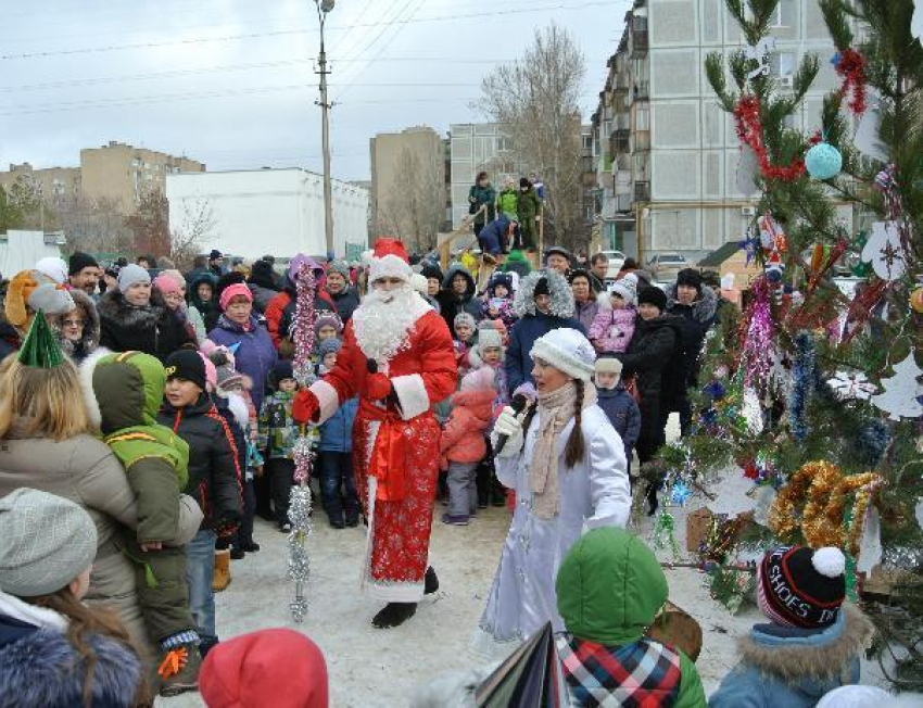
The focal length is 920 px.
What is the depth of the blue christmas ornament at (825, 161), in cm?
342.8
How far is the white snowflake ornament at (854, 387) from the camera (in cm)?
344.1
